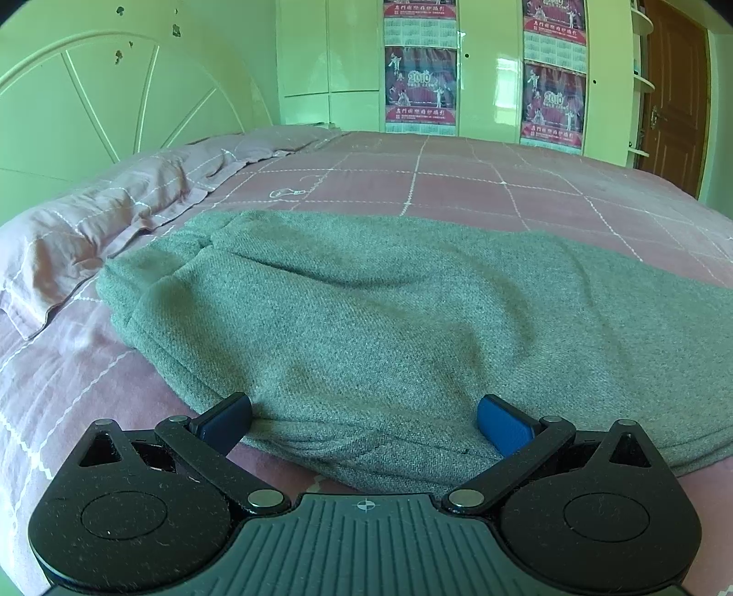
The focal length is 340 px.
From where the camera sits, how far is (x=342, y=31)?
137.4cm

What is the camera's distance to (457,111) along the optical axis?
156.2cm

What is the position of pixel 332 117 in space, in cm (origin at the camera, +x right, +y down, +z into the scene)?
(-17.4, -113.9, 169.8)

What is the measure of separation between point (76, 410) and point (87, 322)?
0.113 m

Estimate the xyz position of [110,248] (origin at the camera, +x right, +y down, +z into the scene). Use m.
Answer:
(-0.327, -0.092, 0.351)

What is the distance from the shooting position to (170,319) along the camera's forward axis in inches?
6.48

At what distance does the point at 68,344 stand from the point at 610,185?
992 millimetres

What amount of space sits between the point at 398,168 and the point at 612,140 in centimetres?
178.0

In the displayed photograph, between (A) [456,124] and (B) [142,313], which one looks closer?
(B) [142,313]

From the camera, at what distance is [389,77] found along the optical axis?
151.1 centimetres

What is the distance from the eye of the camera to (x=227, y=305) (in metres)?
0.184

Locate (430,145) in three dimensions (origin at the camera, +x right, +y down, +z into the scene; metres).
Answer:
(0.200, -0.520, 0.923)

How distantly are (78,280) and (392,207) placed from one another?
0.393 meters

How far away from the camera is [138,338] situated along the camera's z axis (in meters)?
0.162

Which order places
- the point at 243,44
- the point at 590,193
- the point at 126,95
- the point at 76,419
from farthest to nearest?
the point at 243,44, the point at 126,95, the point at 590,193, the point at 76,419

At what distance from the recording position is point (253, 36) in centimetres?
118.0

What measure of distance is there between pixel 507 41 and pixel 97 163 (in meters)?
1.903

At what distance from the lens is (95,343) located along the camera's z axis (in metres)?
0.196

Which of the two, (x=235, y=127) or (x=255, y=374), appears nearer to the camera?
(x=255, y=374)

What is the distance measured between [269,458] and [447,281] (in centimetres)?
14.5

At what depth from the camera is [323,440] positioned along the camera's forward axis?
13.1 cm

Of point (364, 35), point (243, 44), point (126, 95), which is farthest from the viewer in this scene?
point (364, 35)

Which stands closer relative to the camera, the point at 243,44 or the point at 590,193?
the point at 590,193
